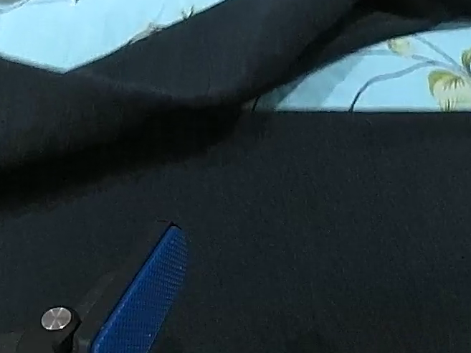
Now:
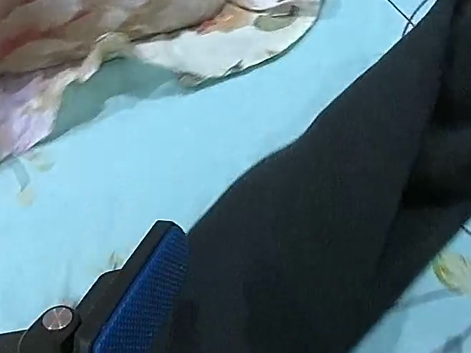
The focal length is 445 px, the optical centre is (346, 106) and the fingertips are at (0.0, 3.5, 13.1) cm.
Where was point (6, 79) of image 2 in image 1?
out of view
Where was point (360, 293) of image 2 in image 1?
[325, 28]
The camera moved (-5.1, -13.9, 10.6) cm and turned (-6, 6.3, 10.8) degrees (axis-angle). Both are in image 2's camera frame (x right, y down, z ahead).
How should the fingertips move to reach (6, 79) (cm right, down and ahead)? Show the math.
Match in image 1: out of view, so can't triangulate
Depth ≈ 19.6 cm
Right of the camera ≈ -19.1 cm
Down from the camera ≈ -1.6 cm
From the fingertips = (right, down, depth) - fingertips = (-19.1, -1.6, 19.6) - (0.0, 3.5, 13.1) = (-19.1, -5.1, 6.5) cm
Between the fingers? no
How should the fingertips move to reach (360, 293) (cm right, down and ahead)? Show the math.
Match in image 1: (325, 28)
Lens distortion: large, but it has little effect on this depth
Corrected for the turn = (325, 28) rotated by (6, -6.3, -10.8) degrees = (255, -12)
Disparity in y = -12 - 293 = -305 px
Pixels from centre = -12 - 106 = -118 px
Depth = (focal length * move down - pixels from centre * move ahead) / disparity = (445 * (-13.9) - (-118) * 10.6) / (-305) = (-6185.5 - (-1250.8)) / (-305) = -4934.7 / (-305) = 16.2 cm
Right of the camera ≈ 0.6 cm
Down from the camera ≈ 7.2 cm
From the fingertips = (right, down, depth) - fingertips = (0.6, 7.2, 16.2) - (0.0, 3.5, 13.1) = (0.6, 3.7, 3.1) cm
Between the fingers? no
